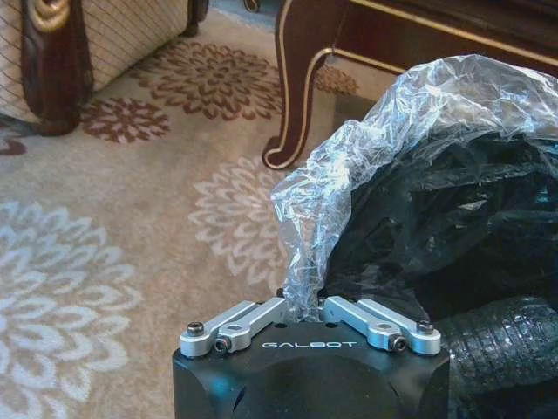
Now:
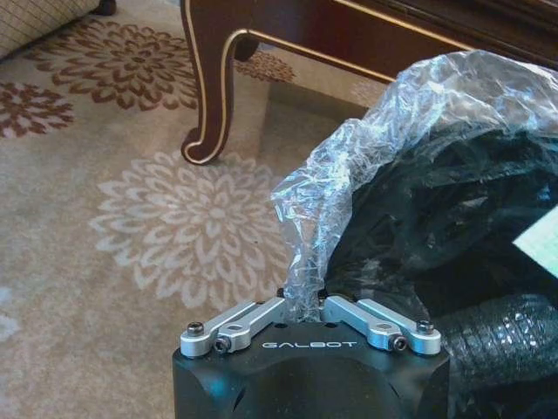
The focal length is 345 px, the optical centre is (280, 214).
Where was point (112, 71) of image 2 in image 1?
[198, 86]
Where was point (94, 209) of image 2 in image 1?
[192, 205]
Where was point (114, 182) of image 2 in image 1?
[206, 182]
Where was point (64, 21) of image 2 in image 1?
[160, 43]
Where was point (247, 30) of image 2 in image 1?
[331, 49]
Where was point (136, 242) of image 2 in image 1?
[228, 235]
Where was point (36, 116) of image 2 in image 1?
[141, 125]
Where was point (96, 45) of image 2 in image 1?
[183, 64]
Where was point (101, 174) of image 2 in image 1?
[195, 175]
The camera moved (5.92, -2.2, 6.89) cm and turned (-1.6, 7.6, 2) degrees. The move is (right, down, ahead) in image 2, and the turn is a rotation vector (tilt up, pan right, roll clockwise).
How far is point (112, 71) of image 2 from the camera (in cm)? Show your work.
Same point in image 1: (198, 86)
Lens distortion: small
With the camera's turn undone = (198, 86) rotated by (1.6, -7.6, -2) degrees = (142, 73)
Shift in x = 142 - 112 = 30 px
Pixels from centre = 142 - 280 = -138 px
Depth = (focal length · move right - pixels from centre · move ahead) / shift = (345 · 5.92 - (-138) · 6.89) / 30 = (2042.4 - (-950.82)) / 30 = 2993.22 / 30 = 99.8 cm
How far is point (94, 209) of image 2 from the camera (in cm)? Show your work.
Same point in image 1: (192, 205)
Lens distortion: small
With the camera's turn undone = (192, 205) rotated by (1.6, -7.6, -2) degrees = (141, 199)
Shift in x = 141 - 94 = 47 px
Pixels from centre = 141 - 280 = -139 px
Depth = (focal length · move right - pixels from centre · move ahead) / shift = (345 · 5.92 - (-139) · 6.89) / 47 = (2042.4 - (-957.71)) / 47 = 3000.11 / 47 = 63.8 cm
